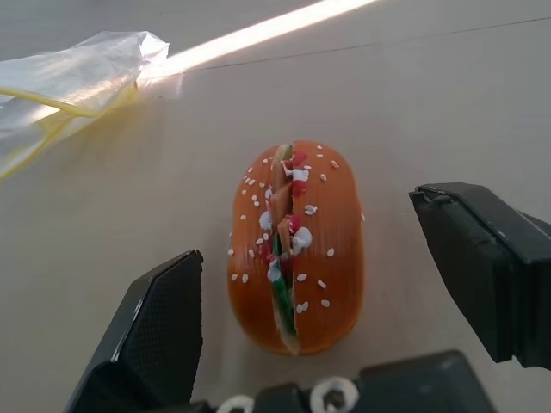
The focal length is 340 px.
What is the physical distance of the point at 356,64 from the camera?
19.4cm

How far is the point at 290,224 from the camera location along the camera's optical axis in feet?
0.32

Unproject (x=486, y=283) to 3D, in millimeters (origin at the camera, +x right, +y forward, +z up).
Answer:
(41, 64, -15)

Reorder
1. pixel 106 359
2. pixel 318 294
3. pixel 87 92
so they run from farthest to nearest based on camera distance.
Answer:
pixel 87 92 → pixel 318 294 → pixel 106 359

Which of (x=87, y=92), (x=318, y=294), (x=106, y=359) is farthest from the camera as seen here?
(x=87, y=92)

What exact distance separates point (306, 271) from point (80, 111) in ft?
0.56

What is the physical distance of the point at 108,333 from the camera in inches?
2.62

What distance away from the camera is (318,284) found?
0.09 metres

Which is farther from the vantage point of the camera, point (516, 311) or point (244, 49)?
point (244, 49)

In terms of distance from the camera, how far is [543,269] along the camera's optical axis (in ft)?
0.18

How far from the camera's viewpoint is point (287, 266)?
0.09 metres

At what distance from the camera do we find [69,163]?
198 millimetres

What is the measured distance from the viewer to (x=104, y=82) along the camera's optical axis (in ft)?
0.66

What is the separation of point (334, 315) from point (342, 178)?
4.6 centimetres

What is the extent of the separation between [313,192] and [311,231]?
15 millimetres

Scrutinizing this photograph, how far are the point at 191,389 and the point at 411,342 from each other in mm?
60

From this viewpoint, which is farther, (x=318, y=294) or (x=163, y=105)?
(x=163, y=105)

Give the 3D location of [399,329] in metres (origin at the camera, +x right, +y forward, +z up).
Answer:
(0.036, 0.095, -0.035)

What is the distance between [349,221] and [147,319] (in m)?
0.06

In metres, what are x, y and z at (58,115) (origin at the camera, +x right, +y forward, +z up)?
(-0.123, 0.194, 0.052)

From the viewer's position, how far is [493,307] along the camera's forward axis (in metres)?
0.06

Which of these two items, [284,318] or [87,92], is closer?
[284,318]
